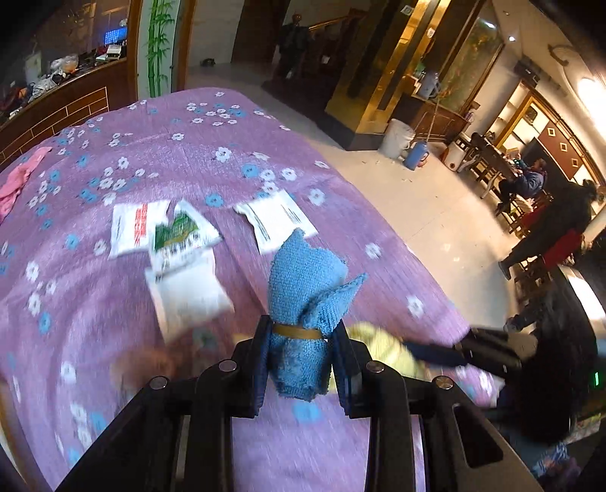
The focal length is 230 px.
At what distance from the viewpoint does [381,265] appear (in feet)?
0.905

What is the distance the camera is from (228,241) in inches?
9.53

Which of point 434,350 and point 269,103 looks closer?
point 434,350

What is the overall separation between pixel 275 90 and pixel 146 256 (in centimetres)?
311.8

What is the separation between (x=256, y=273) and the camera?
0.758ft

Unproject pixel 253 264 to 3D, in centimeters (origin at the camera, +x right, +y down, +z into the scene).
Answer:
(-4.7, 0.3, 23.5)

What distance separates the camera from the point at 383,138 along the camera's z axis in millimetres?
2031

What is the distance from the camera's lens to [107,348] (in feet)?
0.485

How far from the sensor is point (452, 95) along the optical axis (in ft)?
7.486

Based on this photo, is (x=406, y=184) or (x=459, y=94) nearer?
(x=406, y=184)

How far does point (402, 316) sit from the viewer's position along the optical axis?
24.3 centimetres

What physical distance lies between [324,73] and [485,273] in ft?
9.412

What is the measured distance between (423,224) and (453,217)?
1.970 ft

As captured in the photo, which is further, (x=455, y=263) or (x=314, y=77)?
(x=314, y=77)

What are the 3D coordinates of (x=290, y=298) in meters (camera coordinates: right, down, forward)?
(-0.004, 0.017, 0.106)

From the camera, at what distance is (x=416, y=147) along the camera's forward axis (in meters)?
1.987

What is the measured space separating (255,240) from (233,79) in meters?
3.606

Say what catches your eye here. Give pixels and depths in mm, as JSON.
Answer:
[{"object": "rolled blue terry towel", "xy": [303, 288], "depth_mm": 106}]
